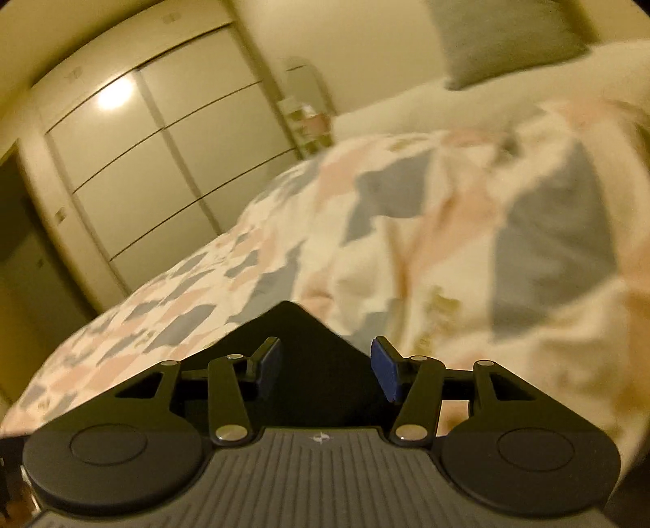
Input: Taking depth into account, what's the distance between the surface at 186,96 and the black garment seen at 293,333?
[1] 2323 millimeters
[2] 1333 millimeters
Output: [1]
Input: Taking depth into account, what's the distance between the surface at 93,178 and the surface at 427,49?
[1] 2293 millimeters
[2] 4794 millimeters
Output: [1]
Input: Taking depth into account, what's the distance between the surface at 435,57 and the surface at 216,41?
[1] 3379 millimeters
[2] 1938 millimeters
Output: [2]
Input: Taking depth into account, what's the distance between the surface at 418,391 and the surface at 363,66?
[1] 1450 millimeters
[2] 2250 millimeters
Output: [1]
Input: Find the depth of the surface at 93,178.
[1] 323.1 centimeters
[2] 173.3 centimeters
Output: [2]
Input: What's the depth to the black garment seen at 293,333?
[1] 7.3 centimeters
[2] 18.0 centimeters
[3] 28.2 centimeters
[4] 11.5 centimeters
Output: [3]
